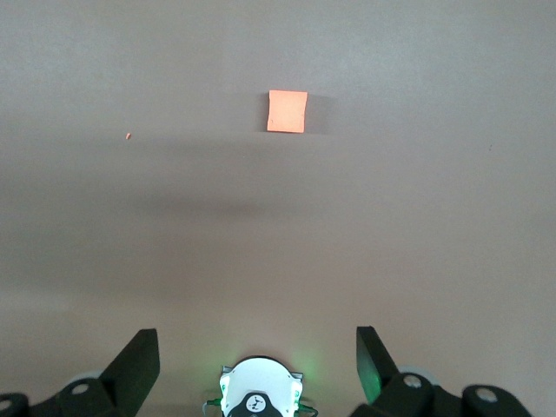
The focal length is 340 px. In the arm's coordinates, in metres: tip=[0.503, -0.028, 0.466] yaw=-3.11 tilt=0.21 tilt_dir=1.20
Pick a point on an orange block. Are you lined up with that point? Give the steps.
Orange block: at (287, 115)
Spot straight below the gripper: (292, 163)
Gap right in the image ~ -0.006 m
Gap up in the image ~ 0.087 m
Image right, in the arm's axes = (cos(yaw), sin(yaw)) = (cos(-3.11), sin(-3.11)) = (-1.000, -0.032)
Image up, in the arm's axes = (-sin(yaw), cos(yaw)) = (0.032, -1.000)
Move = gap right * image right + gap up * image up = -0.006 * (-1.000, -0.032) + 0.087 * (0.032, -1.000) = (0.009, -0.087) m
Target = tip + move = (0.503, -0.028) + (0.009, -0.087) = (0.512, -0.115) m
Distance to move = sqrt(0.009**2 + (-0.087)**2) = 0.087 m
Lined up (within 0.02 m)? 0.087 >= 0.02, so no
